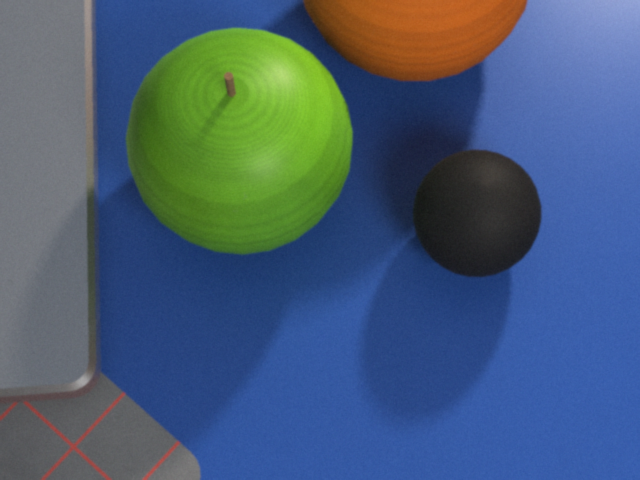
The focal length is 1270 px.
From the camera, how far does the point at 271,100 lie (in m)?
0.365

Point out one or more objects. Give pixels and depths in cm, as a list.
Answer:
- ball [477, 213]: 37.8 cm

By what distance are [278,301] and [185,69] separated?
83 millimetres

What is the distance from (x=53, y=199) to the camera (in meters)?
0.410

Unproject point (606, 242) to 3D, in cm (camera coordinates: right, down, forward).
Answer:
(9.3, 0.1, 41.4)

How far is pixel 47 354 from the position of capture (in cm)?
39.1

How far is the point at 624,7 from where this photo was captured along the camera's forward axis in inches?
17.55

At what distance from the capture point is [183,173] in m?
0.365

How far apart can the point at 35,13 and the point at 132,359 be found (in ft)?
0.411

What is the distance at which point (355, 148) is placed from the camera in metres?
0.428

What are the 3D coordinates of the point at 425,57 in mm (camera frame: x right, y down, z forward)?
(33, -56, 394)

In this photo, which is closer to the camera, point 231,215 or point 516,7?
point 231,215

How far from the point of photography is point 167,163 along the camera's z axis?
0.367 m

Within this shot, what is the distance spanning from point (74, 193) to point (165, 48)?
6.6cm

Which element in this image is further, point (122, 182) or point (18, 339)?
point (122, 182)

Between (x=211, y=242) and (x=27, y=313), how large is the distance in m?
0.064

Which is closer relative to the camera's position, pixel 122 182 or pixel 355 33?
pixel 355 33

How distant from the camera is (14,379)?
1.275 ft
